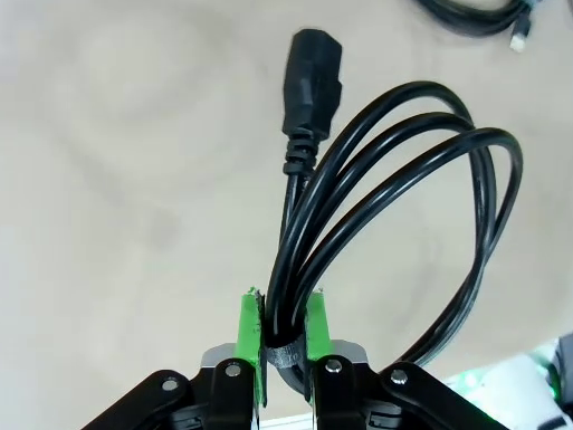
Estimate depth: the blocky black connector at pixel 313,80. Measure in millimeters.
That's 141 mm.
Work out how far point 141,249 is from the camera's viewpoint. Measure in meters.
0.337 m, roughly.
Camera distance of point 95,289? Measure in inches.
It's roughly 13.7 in from the lens.
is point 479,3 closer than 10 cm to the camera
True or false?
False.
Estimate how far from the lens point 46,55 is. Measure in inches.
It's roughly 10.4 in from the lens.
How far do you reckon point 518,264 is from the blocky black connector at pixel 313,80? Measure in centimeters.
It comes to 36.7 cm.
